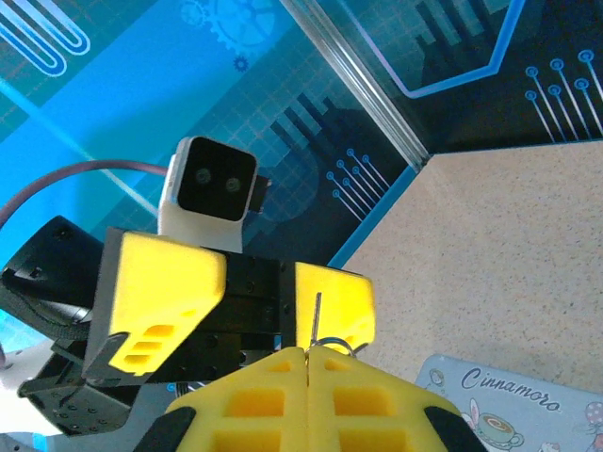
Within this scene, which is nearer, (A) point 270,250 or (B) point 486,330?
(B) point 486,330

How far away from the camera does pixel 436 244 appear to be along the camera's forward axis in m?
0.623

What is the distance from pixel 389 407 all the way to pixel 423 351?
0.468 metres

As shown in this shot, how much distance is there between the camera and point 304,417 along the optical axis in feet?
0.200

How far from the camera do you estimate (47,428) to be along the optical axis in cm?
27.3

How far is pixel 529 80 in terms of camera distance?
0.559 meters

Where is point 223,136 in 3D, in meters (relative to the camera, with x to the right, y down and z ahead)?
(-0.158, -0.187, 0.736)

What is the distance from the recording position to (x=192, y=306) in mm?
114

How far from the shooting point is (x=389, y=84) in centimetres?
79.6

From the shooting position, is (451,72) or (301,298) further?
(451,72)

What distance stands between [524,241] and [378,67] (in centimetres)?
47.6

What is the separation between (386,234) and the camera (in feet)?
2.476

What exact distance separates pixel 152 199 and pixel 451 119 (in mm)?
613

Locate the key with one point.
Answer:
(316, 320)

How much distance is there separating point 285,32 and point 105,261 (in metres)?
0.754

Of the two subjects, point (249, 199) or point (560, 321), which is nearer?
point (249, 199)

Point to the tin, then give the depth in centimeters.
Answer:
(508,400), 30.4 centimeters

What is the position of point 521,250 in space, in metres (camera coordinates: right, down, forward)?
(0.295, 0.027, 0.495)

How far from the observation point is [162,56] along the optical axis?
0.677 m
